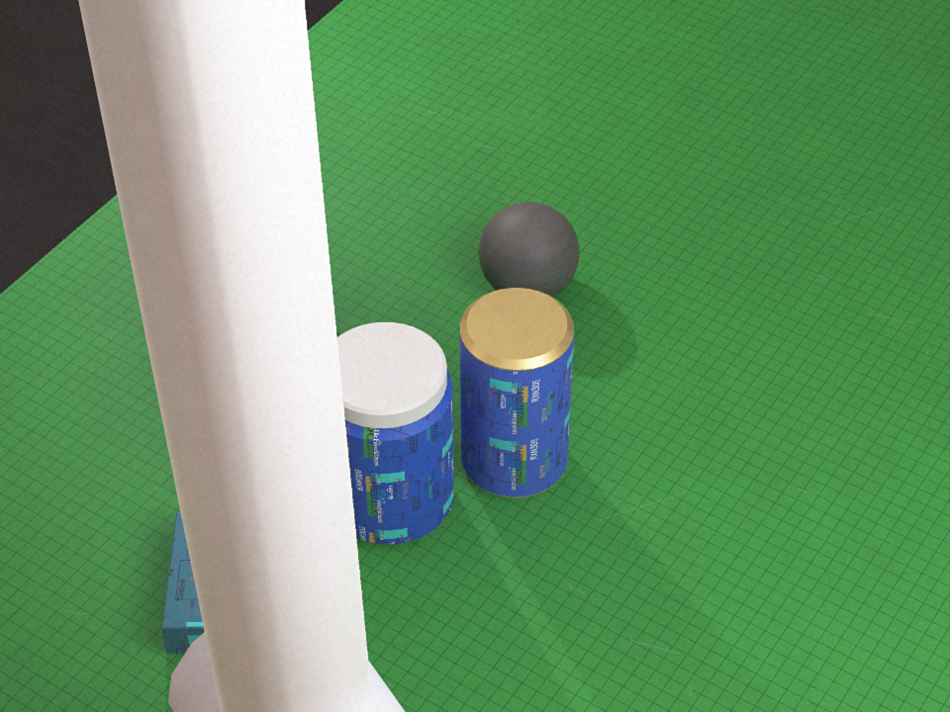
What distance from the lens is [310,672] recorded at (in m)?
0.823

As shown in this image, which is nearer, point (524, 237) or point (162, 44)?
point (162, 44)

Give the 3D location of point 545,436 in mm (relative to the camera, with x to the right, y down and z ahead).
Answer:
(42, 48, 1172)

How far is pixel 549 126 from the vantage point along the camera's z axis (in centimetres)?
145.2

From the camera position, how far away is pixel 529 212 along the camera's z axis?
4.229ft

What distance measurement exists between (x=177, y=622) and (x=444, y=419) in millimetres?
189

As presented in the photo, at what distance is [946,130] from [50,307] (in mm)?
652

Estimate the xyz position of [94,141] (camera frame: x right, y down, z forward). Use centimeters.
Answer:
(-50.7, -28.6, 264.6)

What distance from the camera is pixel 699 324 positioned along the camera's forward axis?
1311 mm

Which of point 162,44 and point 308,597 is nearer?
point 162,44

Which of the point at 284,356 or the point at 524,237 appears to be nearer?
the point at 284,356

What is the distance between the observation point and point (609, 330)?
1308 millimetres

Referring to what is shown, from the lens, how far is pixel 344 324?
1.312 m

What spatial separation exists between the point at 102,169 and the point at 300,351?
6.492 feet

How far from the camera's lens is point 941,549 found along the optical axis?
1.182 meters

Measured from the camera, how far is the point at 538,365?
3.688 ft

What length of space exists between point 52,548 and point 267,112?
0.633 metres
